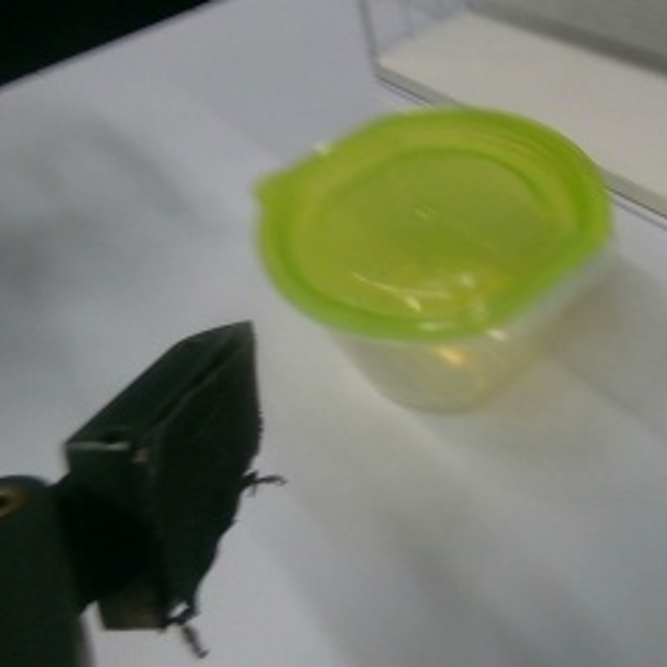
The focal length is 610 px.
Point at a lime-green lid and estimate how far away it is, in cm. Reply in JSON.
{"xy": [440, 215], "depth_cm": 18.7}
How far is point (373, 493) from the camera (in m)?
0.19
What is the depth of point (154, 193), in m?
0.32
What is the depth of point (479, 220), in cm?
18.2
